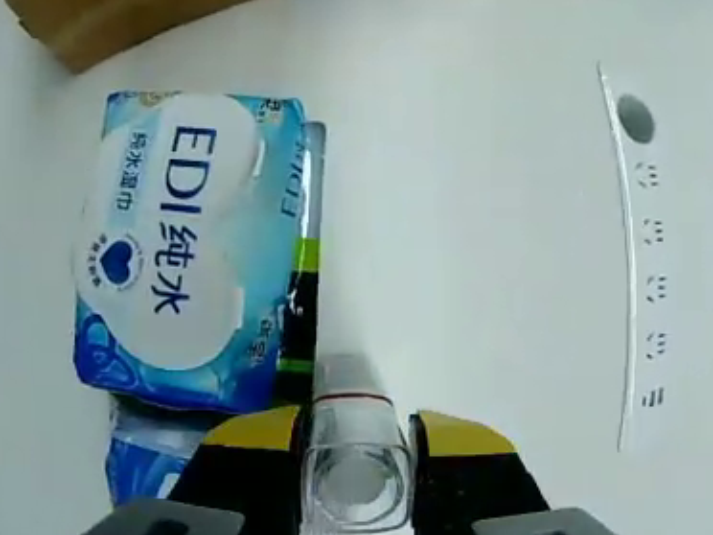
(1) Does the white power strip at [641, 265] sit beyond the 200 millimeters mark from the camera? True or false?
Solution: True
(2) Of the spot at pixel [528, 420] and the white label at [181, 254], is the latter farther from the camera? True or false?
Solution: False
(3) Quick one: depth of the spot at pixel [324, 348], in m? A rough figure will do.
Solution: ~0.21 meters
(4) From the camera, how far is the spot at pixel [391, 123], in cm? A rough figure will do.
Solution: ~22 centimeters
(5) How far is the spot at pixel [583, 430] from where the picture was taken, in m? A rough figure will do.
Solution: ~0.23 meters
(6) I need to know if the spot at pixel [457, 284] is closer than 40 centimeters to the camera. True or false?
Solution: True
